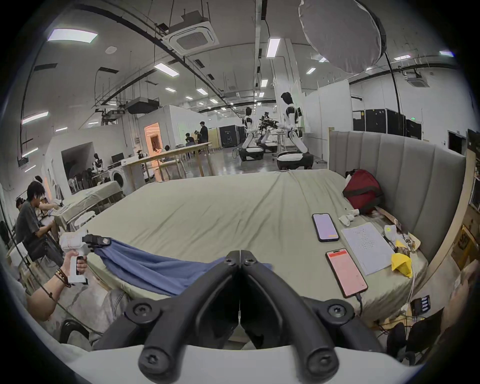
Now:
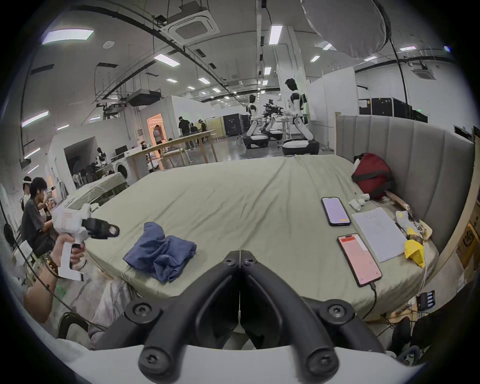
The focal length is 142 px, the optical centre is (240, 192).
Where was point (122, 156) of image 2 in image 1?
[119, 164]
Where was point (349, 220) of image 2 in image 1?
[338, 236]
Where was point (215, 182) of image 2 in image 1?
[211, 197]
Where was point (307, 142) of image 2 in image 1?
[301, 155]
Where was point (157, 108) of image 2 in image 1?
[155, 117]
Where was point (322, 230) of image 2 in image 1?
[312, 246]
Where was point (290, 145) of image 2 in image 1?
[285, 159]
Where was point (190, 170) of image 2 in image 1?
[186, 183]
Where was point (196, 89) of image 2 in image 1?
[194, 99]
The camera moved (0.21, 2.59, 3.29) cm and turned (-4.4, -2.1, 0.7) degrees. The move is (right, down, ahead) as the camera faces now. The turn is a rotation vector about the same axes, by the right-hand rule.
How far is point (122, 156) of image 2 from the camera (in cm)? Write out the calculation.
Match in image 1: (119, 164)
Lens distortion: too large to triangulate
Depth by eye ≈ 215.9 cm
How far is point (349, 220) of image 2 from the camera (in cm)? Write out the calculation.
Match in image 1: (338, 236)
Lens distortion: too large to triangulate
Depth by eye ≈ 36.8 cm
